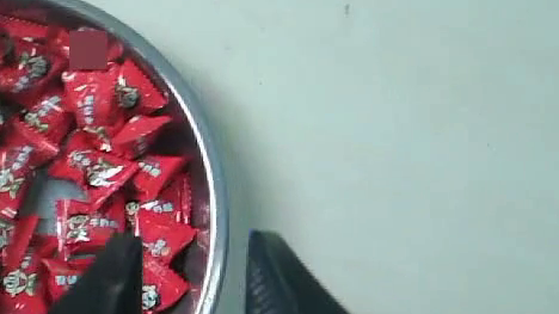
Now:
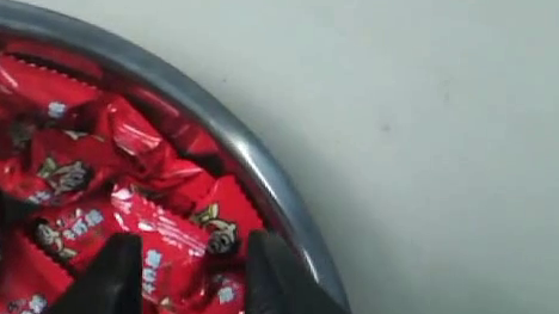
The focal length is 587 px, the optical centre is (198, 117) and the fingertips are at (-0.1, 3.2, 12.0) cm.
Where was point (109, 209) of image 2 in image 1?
[63, 93]
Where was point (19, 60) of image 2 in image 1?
[4, 16]
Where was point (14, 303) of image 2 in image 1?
[14, 149]
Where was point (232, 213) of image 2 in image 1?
[134, 81]
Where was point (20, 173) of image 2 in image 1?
[10, 69]
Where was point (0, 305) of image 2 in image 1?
[5, 150]
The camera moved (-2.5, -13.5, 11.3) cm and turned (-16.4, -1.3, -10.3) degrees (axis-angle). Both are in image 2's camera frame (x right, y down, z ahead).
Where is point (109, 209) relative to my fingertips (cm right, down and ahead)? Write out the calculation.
Same point in image 1: (63, 93)
Lens distortion: small
Without the rotation = (63, 93) rotated by (16.4, 1.3, 10.3) degrees = (92, -105)
Parallax in y = -105 - 209 = -314 px
Pixels from centre = -105 - 117 = -222 px
Depth = (focal length * move down - pixels from centre * move ahead) / parallax = (587 * (-13.5) - (-222) * 11.3) / (-314) = (-7924.5 - (-2508.6)) / (-314) = -5415.9 / (-314) = 17.2 cm
Right of the camera = (x - centre x) * depth / focal length = (109 - 198) * 17.2 / 587 = -2.6 cm
Down from the camera = (y - centre y) * depth / focal length = (209 - 117) * 17.2 / 587 = 2.7 cm
Offset = (right, down, depth) - fingertips = (-2.6, 2.7, 17.2) - (-0.1, 3.2, 12.0) = (-2.5, -0.5, 5.2) cm
Between the fingers? no
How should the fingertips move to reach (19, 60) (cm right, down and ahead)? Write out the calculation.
Same point in image 1: (4, 16)
Lens distortion: small
Without the rotation = (4, 16) rotated by (16.4, 1.3, 10.3) degrees = (38, -206)
Parallax in y = -206 - 60 = -266 px
Pixels from centre = -206 - 117 = -323 px
Depth = (focal length * move down - pixels from centre * move ahead) / parallax = (587 * (-13.5) - (-323) * 11.3) / (-266) = (-7924.5 - (-3649.9)) / (-266) = -4274.6 / (-266) = 16.1 cm
Right of the camera = (x - centre x) * depth / focal length = (19 - 198) * 16.1 / 587 = -4.9 cm
Down from the camera = (y - centre y) * depth / focal length = (60 - 117) * 16.1 / 587 = -1.6 cm
Offset = (right, down, depth) - fingertips = (-4.9, -1.6, 16.1) - (-0.1, 3.2, 12.0) = (-4.8, -4.8, 4.1) cm
Between the fingers? no
